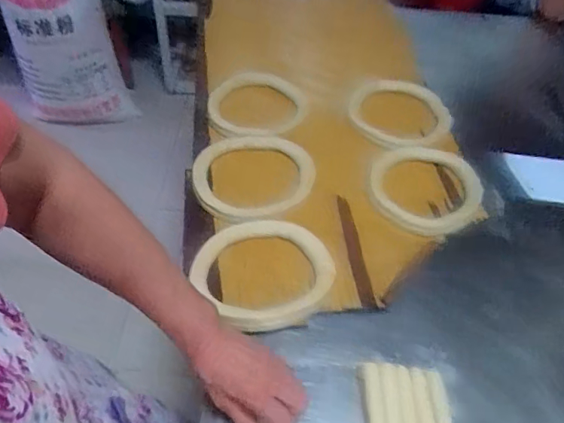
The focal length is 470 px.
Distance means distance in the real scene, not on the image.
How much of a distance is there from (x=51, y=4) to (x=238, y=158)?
1419 mm

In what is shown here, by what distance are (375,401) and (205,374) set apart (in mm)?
192

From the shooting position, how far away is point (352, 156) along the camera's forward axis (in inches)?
34.04

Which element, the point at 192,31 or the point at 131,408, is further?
the point at 192,31

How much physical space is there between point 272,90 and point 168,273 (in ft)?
1.812

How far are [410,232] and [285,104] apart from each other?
35.5 cm

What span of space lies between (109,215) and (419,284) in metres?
0.420

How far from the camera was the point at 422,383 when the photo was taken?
51.7cm

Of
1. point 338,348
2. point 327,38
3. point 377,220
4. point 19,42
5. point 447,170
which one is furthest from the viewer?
point 19,42

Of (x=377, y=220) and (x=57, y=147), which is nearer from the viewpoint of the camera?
(x=57, y=147)

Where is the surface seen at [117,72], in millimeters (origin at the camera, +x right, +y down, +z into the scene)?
(-699, -589, 1995)

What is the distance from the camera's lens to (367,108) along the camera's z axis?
999mm

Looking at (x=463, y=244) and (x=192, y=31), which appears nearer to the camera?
(x=463, y=244)

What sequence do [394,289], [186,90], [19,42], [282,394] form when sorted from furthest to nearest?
[186,90] > [19,42] > [394,289] > [282,394]

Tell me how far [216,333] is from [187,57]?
180.8 cm

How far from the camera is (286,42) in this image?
1128 mm

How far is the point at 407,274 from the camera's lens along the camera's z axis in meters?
0.644

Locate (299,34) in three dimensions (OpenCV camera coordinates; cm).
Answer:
(3.9, -39.8, 105.9)

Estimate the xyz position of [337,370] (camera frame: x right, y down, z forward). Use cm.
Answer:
(6.4, 18.4, 54.2)

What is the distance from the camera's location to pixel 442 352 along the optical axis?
573 mm

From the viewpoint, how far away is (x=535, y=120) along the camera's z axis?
1423mm

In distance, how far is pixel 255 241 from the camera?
64.6 centimetres

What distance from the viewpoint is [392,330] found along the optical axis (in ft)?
1.926
